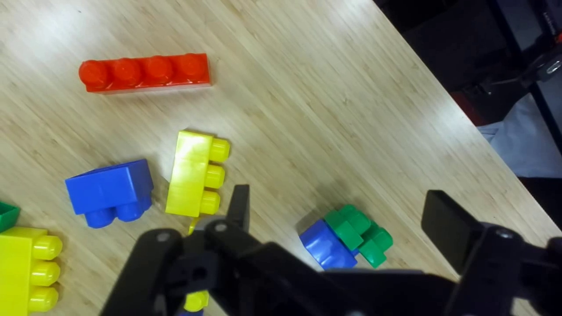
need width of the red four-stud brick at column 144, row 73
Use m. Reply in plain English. The red four-stud brick at column 144, row 73: about 0.034m.
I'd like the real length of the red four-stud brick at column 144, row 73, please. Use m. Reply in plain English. Somewhere around 0.126m.
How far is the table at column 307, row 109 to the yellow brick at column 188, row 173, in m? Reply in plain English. Just about 0.159m.
